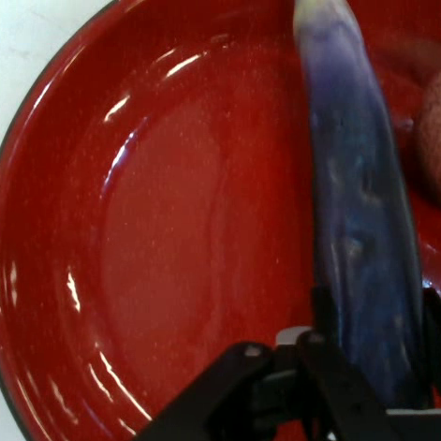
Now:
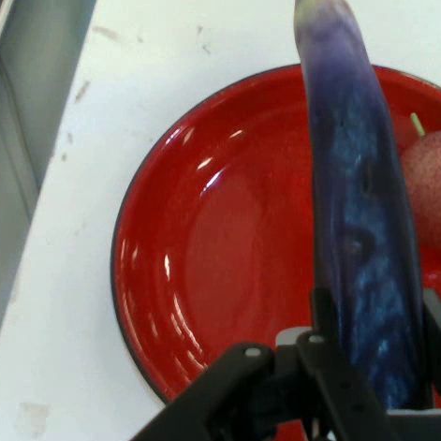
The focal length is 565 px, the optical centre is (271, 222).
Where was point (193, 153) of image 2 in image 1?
[101, 84]
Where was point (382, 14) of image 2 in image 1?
out of view
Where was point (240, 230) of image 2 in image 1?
[182, 202]
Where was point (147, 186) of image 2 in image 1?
[29, 140]
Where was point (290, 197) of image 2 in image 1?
[256, 148]
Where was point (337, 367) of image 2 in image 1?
on the gripper
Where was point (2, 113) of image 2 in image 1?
out of view
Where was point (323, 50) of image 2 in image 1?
moved
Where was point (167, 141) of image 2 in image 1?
[56, 66]
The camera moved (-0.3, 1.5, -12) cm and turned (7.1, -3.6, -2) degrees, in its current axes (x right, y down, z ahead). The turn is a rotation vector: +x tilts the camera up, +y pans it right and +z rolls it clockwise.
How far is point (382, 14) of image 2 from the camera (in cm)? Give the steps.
Match in image 1: out of view, so can't triangulate
Estimated depth: about 41.4 cm
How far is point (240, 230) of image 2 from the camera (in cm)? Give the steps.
Match in image 1: (182, 202)
Lens distortion: small
With the camera's turn undone = (182, 202) rotated by (-7.1, 3.6, 2) degrees = (217, 270)
Shift in y = 270 - 230 = 40 px
Pixels from centre = 270 - 222 = 48 px
Depth = (focal length * move down - pixels from centre * move ahead) / shift = (565 * 1.5 - 48 * (-12)) / 40 = (847.5 - (-576)) / 40 = 1423.5 / 40 = 35.6 cm
